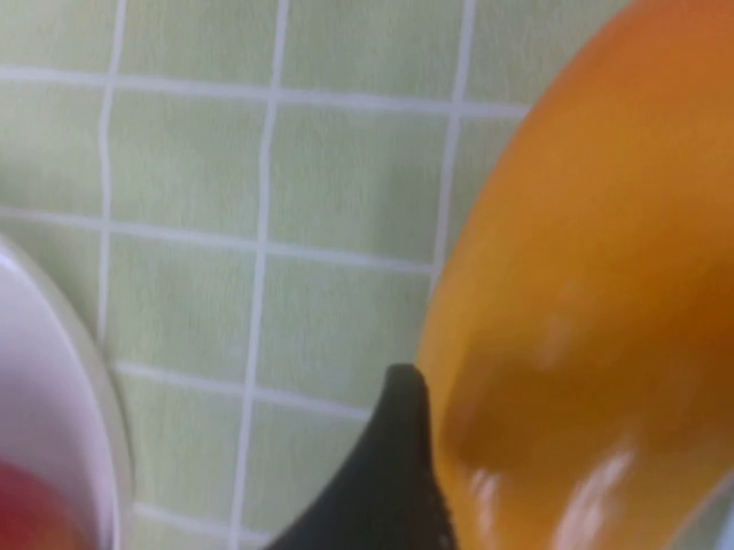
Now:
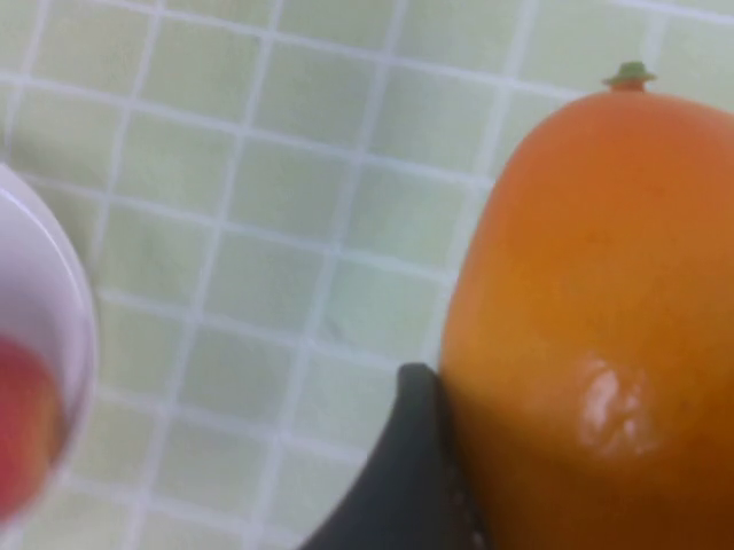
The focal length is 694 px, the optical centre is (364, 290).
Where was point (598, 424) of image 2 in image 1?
moved
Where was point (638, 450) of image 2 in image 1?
moved
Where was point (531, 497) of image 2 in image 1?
moved
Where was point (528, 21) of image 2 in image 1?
out of view
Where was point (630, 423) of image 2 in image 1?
moved
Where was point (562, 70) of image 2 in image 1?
out of view
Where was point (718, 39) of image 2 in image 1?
out of view
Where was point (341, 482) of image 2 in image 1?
out of view
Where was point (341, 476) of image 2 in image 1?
out of view
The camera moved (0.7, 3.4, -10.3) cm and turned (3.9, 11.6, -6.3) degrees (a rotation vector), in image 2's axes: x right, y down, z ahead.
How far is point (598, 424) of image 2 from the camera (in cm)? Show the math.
In image 1: it moved, so can't triangulate
Depth ≈ 8.6 cm
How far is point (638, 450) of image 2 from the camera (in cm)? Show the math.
In image 1: it moved, so can't triangulate
Depth ≈ 8.4 cm
